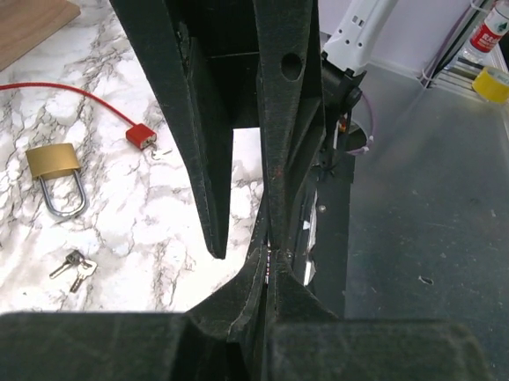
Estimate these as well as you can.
[request] If I poke the brass padlock on its left side, will it slide toward the centre of the photo?
[reply] Yes.
[request] Would shifting the gripper to the right, as the camera sees it, shrink its sideways misalignment with the brass padlock?
[reply] No.
